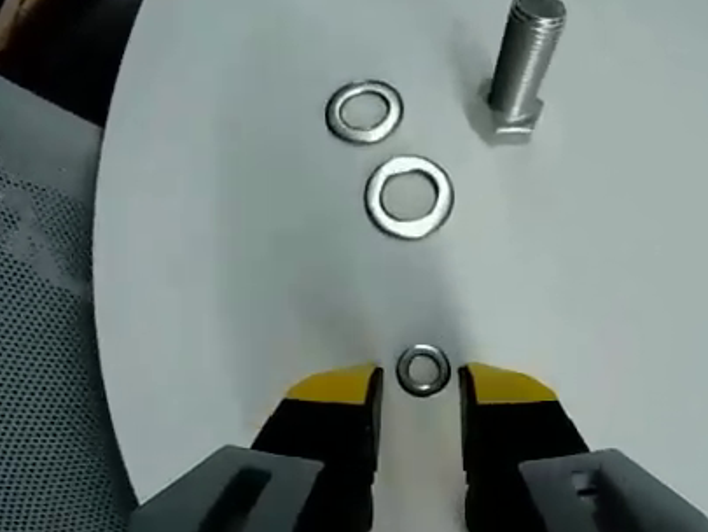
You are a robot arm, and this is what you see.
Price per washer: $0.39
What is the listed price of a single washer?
$0.39 per washer

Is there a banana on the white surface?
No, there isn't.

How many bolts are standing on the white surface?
There is one bolt.

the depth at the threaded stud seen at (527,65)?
0.104 m

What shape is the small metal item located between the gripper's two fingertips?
It is ring-shaped, with a round hole in the middle.

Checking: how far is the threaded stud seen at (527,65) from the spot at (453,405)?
0.125 m

